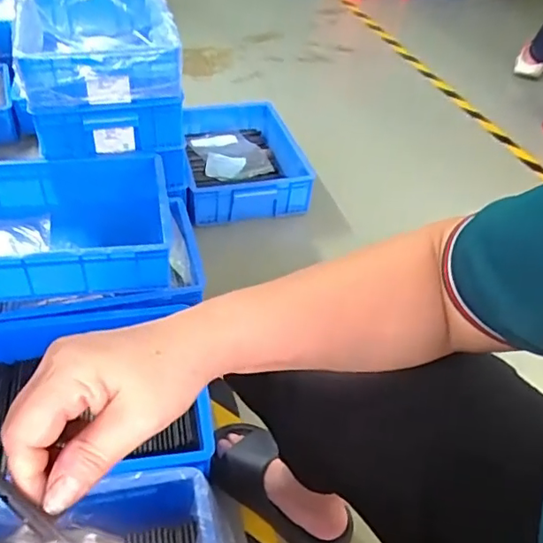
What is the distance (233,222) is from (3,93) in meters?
0.866

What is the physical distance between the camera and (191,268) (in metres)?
1.026

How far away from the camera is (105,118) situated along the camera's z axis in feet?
3.574

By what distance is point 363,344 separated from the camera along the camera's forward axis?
1.194ft

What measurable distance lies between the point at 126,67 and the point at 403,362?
0.878 meters

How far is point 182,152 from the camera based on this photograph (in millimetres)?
1196

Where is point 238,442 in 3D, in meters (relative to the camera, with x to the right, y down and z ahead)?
(-0.051, 0.259, 0.798)

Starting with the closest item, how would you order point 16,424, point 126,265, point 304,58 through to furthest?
1. point 16,424
2. point 126,265
3. point 304,58

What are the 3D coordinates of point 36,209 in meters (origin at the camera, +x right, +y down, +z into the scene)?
(-0.493, -0.130, 1.113)

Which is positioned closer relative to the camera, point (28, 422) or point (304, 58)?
point (28, 422)

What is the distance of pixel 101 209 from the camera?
3.743 feet

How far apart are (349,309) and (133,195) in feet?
2.929

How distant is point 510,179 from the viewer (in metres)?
1.667

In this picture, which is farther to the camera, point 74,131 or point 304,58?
point 304,58

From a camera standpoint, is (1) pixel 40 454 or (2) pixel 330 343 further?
(2) pixel 330 343

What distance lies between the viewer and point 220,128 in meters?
1.591

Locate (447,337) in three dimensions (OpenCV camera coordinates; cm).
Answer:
(12.4, 4.7, 38.8)

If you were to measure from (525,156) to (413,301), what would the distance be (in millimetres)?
1478

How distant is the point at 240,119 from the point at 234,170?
0.835 ft

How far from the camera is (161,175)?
1146mm

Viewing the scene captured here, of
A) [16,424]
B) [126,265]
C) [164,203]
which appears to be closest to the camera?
[16,424]

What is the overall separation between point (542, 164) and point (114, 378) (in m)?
1.649

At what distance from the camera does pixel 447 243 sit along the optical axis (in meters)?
0.370
